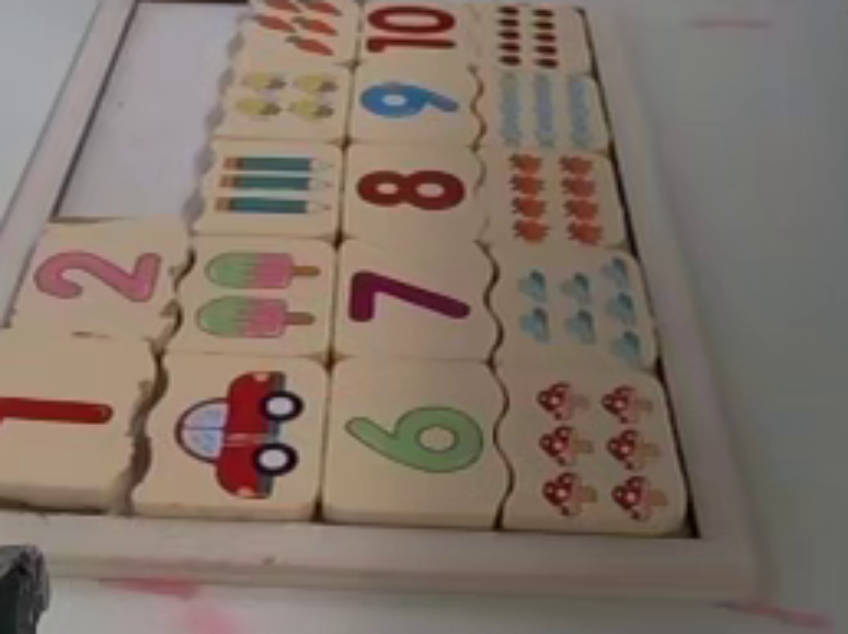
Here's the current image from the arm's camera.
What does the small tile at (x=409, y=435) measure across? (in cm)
2.6 centimeters
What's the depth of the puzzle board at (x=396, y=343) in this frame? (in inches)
8.9 inches
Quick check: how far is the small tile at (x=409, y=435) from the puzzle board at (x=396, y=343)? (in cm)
2.4 centimeters
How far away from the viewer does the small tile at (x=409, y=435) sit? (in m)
0.208 meters
